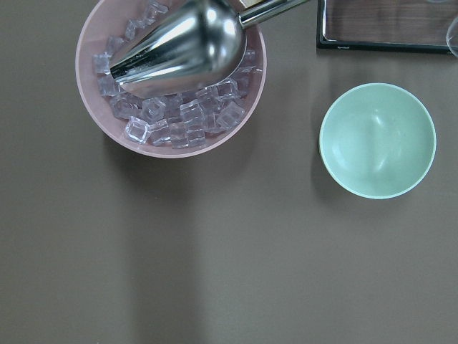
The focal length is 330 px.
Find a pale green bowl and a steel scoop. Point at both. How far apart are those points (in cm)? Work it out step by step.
Pale green bowl: pixel (377, 134), depth: about 43.0 cm
Steel scoop: pixel (195, 49), depth: about 33.0 cm
Offset in the image plane: about 23.8 cm
Depth offset = 43.0 - 33.0 = 10.0 cm
Distance = sqrt(offset in the image plane^2 + depth offset^2) = sqrt(23.8^2 + 10.0^2) = 25.8 cm
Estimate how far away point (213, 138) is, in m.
0.384
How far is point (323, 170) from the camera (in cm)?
43.6
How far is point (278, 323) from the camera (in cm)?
43.0
